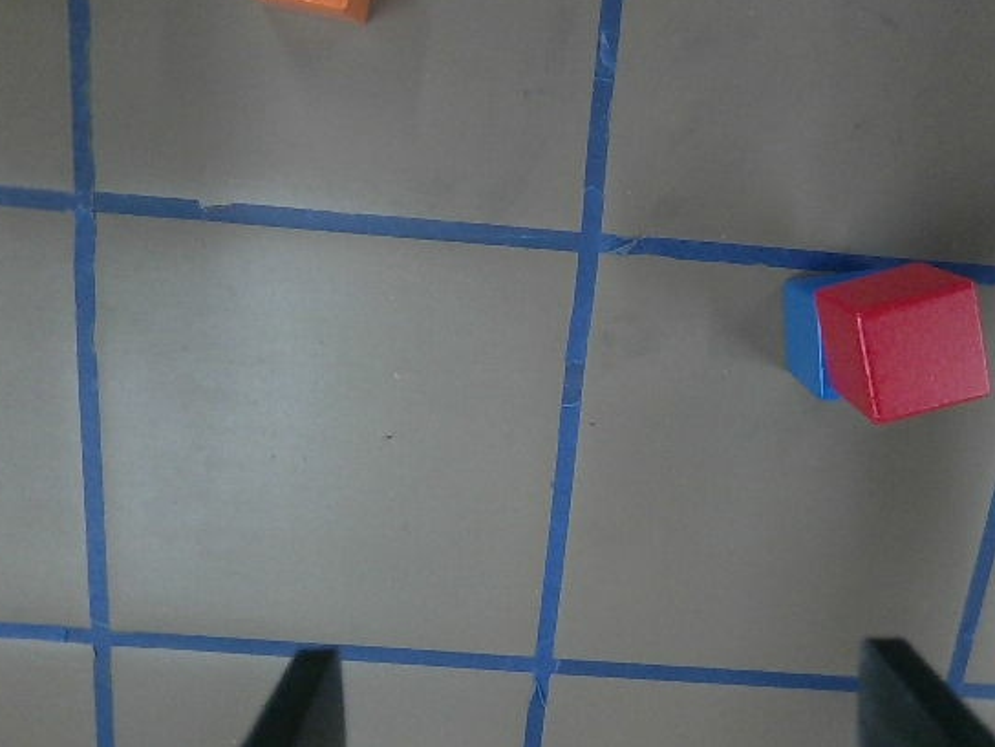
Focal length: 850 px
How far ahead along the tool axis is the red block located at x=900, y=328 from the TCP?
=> Looks like 0.18 meters.
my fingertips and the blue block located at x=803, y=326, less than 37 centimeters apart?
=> Yes.
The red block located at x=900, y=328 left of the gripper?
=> No.
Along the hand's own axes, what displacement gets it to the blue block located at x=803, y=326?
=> Move the gripper 0.12 meters to the right, 0.04 meters up and 0.25 meters forward.
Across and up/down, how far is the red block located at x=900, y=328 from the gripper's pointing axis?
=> To line the gripper up with the red block located at x=900, y=328 in its own frame, it should move 0.13 meters to the right and 0.05 meters up.
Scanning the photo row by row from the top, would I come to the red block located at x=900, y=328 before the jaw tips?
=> Yes.
